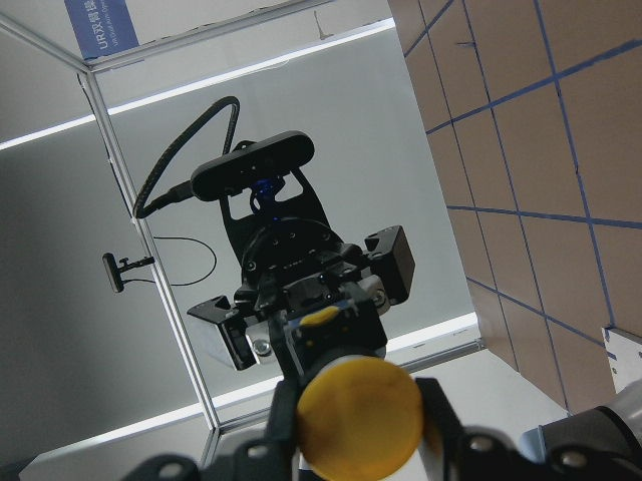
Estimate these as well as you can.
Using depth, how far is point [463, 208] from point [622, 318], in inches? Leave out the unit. 24.1
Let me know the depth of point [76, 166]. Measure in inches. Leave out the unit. 92.5
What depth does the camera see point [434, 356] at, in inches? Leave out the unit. 62.7
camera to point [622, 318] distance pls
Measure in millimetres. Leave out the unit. 763
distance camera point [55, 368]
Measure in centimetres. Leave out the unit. 247.2
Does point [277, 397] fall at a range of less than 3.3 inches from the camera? no
